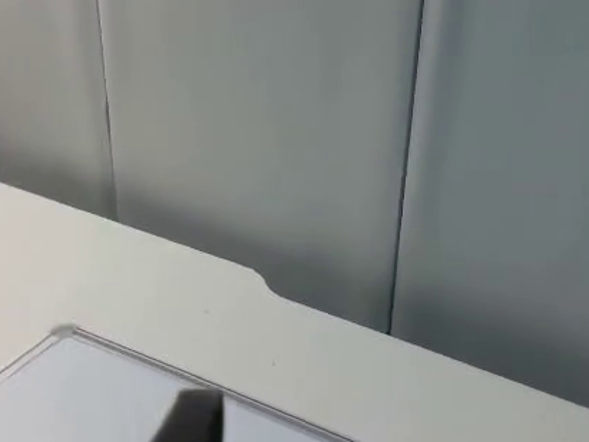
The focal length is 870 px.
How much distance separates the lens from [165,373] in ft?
2.611

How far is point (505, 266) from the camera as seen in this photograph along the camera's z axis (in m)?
0.838

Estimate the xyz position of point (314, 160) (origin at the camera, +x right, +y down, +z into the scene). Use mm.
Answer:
(21, -63, 905)

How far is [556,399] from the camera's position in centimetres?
79.8

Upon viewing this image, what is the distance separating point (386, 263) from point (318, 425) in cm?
22.3

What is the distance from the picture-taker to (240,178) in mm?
975

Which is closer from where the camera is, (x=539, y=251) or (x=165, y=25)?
(x=539, y=251)

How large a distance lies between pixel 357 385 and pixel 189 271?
0.255m

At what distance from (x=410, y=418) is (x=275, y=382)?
0.409 feet

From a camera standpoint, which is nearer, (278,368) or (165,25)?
(278,368)

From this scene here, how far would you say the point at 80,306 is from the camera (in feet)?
2.929

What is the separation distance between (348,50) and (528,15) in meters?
0.172

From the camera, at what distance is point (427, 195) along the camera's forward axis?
848mm

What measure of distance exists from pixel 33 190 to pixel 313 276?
44.9cm

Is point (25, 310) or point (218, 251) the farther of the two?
point (218, 251)

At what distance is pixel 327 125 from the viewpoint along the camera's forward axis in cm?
87.6

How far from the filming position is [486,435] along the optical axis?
0.751 metres

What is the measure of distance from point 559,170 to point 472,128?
0.272 feet

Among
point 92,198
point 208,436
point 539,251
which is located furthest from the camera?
point 92,198

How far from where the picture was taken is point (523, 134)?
2.516 ft

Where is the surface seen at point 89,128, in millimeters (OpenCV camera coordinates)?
(-255, -115, 1077)

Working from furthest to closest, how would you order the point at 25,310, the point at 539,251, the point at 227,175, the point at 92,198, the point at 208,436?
the point at 92,198 → the point at 227,175 → the point at 25,310 → the point at 539,251 → the point at 208,436

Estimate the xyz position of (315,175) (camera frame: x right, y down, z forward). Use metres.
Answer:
(0.022, -0.047, 0.913)
